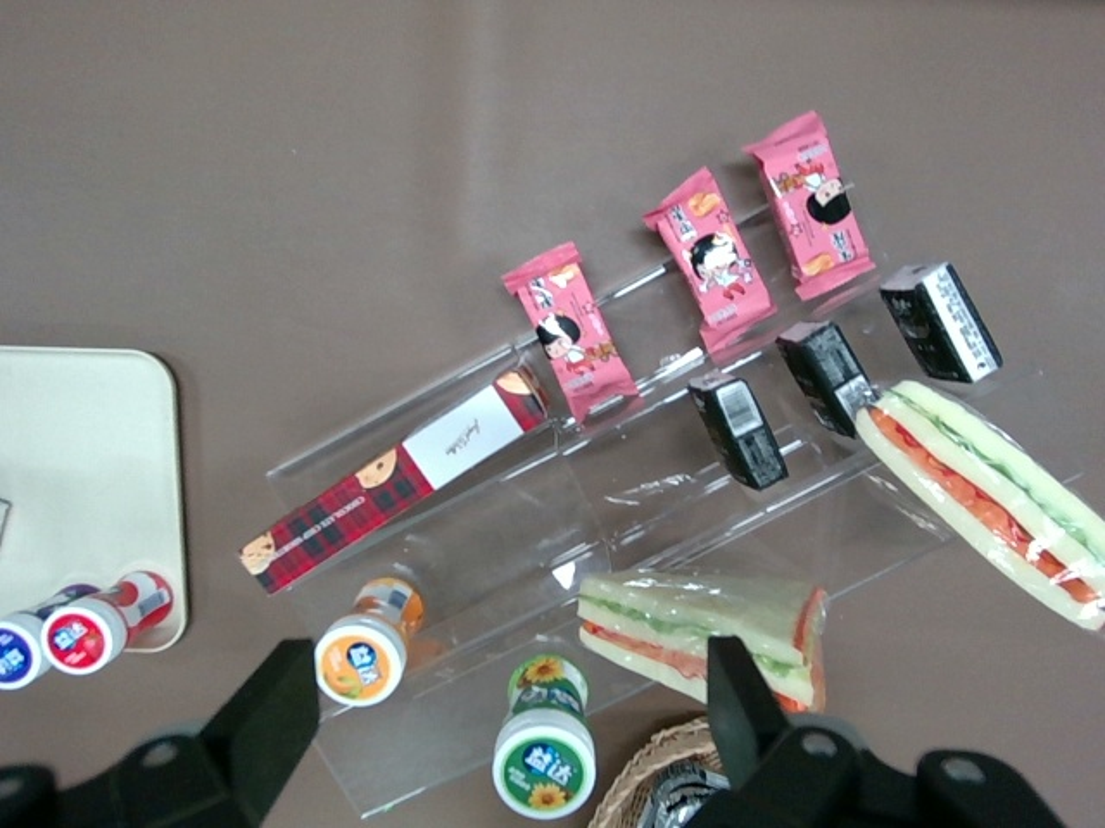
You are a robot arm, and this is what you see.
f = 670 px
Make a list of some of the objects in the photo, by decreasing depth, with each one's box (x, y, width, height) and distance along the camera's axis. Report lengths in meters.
1. clear plastic tray: [269, 212, 777, 604], 0.573 m
2. white plastic tray: [0, 347, 188, 305], 0.569 m
3. brown wicker basket: [589, 716, 134, 112], 0.549 m
4. black wrapped packet: [637, 761, 92, 67], 0.538 m
5. white bottle red cap: [40, 597, 88, 79], 0.502 m
6. pink snack packet: [502, 242, 137, 181], 0.480 m
7. pink snack packet: [644, 167, 131, 187], 0.470 m
8. pink snack packet: [744, 112, 131, 188], 0.464 m
9. white bottle orange label: [354, 578, 71, 60], 0.459 m
10. red plaid cookie box: [240, 369, 307, 224], 0.444 m
11. small black box: [687, 371, 100, 119], 0.408 m
12. small black box: [775, 321, 100, 117], 0.403 m
13. small black box: [881, 262, 122, 121], 0.401 m
14. white bottle green label: [509, 656, 76, 67], 0.398 m
15. wrapped sandwich: [578, 571, 247, 141], 0.370 m
16. white bottle green label: [502, 738, 83, 73], 0.350 m
17. wrapped sandwich: [856, 381, 249, 249], 0.338 m

